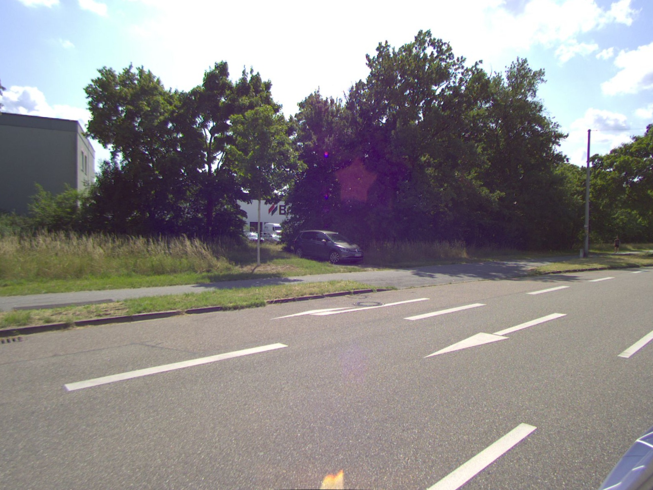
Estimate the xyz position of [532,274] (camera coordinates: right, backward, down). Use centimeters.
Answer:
(942, -1859, 128)

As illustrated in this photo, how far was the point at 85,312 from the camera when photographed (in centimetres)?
785

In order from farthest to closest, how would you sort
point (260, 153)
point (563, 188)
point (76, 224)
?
point (563, 188) → point (76, 224) → point (260, 153)

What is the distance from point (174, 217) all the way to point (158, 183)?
2.95 metres

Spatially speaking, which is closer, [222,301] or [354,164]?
[222,301]

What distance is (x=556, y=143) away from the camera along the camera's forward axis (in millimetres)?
36840

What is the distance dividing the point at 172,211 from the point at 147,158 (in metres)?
6.14

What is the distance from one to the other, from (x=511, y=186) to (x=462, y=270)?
21.8 meters

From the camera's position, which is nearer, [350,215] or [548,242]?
[350,215]

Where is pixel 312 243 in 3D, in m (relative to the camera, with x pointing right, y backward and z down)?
(-0.76, -21.63, -0.08)

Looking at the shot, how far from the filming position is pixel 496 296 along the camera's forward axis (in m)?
11.2

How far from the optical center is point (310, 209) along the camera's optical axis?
95.0 ft

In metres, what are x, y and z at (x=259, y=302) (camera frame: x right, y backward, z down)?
(-1.59, -9.62, 1.32)

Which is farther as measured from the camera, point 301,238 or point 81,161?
point 81,161

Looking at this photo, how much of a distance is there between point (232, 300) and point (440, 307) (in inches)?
190

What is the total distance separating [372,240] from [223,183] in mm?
9729

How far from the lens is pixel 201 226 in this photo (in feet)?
90.8

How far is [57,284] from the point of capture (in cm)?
1080

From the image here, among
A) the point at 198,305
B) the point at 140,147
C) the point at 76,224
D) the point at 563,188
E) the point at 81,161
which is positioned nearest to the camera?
the point at 198,305

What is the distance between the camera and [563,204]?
37.3 m

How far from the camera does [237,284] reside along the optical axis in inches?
483

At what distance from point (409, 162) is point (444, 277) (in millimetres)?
13140

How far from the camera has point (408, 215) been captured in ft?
93.6
